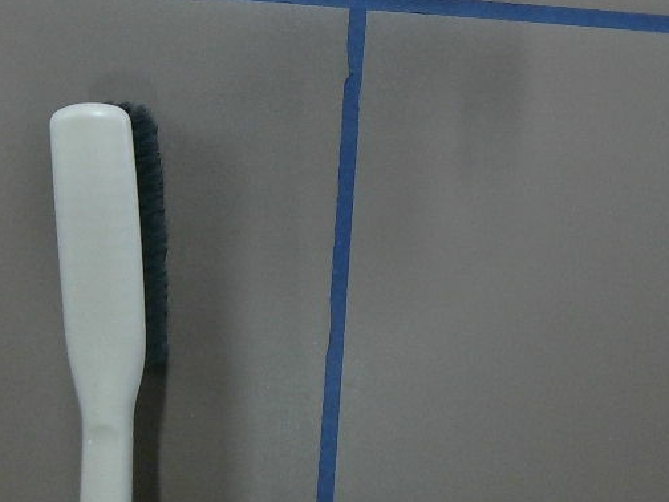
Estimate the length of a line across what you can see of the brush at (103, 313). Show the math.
True size ≈ 5.8 cm
Edges: (64, 316), (166, 309)
Apparent size = sqrt((166 - 64)^2 + (316 - 309)^2) = 102 px
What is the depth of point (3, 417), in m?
0.353
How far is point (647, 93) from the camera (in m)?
0.357
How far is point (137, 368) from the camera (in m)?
0.319
